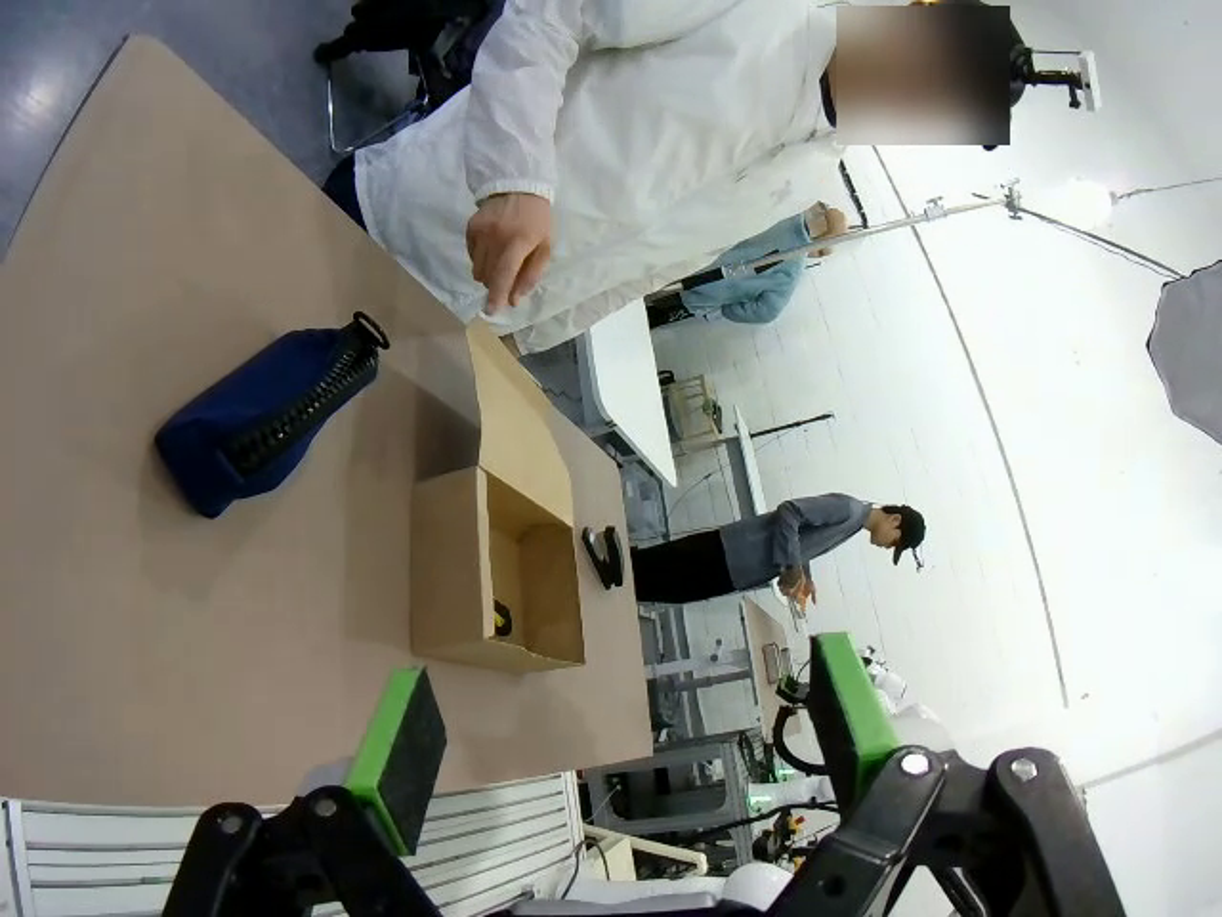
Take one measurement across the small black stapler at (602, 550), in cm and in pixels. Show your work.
True size ≈ 10.7 cm
Opposite edges: (599, 529), (609, 590)
Apparent size = √((609 - 599)² + (590 - 529)²) = 62 px
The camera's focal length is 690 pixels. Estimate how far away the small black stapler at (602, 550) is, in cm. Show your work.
Depth = focal length · true size / apparent size = 690 · 10.7 / 62 = 119.1 cm
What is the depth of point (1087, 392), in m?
3.802
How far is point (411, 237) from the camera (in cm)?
86.3
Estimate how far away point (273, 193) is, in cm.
57.7
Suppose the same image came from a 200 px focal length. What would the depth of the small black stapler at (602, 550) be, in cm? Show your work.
Depth = focal length · true size / apparent size = 200 · 10.7 / 62 = 34.5 cm
